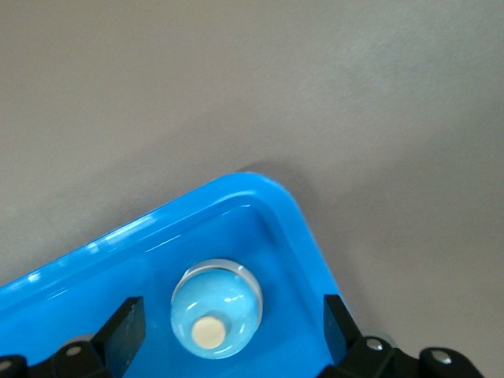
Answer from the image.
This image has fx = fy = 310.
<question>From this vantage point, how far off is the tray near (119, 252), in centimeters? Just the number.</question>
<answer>19.5</answer>
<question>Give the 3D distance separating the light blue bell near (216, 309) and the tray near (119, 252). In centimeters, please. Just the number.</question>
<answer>7.2</answer>
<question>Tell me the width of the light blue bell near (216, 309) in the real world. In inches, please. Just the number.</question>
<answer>2.4</answer>
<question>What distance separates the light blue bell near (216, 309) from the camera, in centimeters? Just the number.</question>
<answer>19.0</answer>
